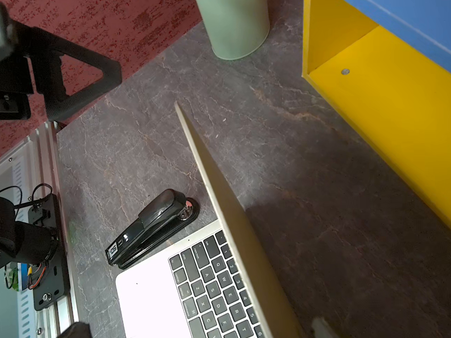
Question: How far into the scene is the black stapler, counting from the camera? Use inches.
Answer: 12.2 inches

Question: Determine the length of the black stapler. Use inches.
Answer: 5.9 inches

